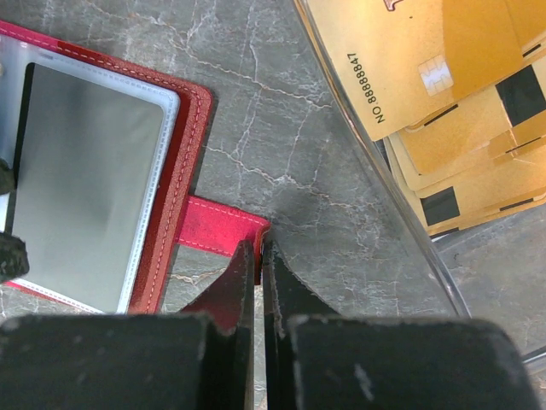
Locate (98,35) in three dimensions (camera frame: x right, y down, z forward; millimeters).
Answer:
(-63, -61, 131)

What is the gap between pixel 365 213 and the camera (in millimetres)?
150

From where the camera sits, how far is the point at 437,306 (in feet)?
0.532

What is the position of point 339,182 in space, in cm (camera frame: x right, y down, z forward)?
(2.6, -0.9, 14.7)

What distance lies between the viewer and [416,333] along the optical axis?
33 millimetres

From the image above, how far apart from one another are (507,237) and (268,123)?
0.109 meters

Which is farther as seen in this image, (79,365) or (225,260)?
(225,260)

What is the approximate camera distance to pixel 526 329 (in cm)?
16.6

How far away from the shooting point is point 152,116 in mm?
131

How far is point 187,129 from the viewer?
0.137m

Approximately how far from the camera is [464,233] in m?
0.153

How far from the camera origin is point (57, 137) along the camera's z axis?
134mm

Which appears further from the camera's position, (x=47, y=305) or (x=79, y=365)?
(x=47, y=305)

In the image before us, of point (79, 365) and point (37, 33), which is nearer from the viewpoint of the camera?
point (79, 365)

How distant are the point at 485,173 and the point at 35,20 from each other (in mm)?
172

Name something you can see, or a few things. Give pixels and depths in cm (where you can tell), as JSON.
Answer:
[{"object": "clear tray", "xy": [502, 283]}, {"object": "open red stitched card holder", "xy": [177, 171], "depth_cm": 14.1}]

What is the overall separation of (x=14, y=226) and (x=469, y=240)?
18.5 cm

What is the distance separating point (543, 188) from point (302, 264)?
0.096 m
